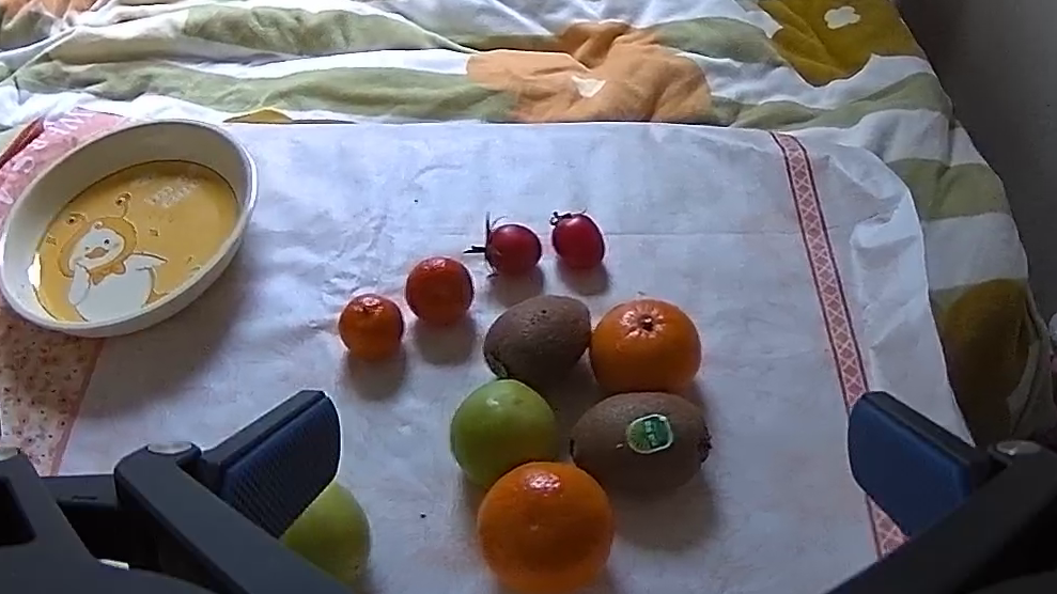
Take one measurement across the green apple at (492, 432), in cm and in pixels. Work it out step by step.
True size ≈ 5.3 cm
Endpoints: (451, 450), (550, 408)
Size in the image = √((550 - 451)² + (450 - 408)²) = 108 px
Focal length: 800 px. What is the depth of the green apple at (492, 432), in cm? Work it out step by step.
Depth = focal length × true size / size in the image = 800 × 5.3 / 108 = 39.3 cm
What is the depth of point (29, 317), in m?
0.398
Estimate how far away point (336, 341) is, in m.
0.445
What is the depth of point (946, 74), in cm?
128.9
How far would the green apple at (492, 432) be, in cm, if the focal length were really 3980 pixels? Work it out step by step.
Depth = focal length × true size / size in the image = 3980 × 5.3 / 108 = 195.3 cm
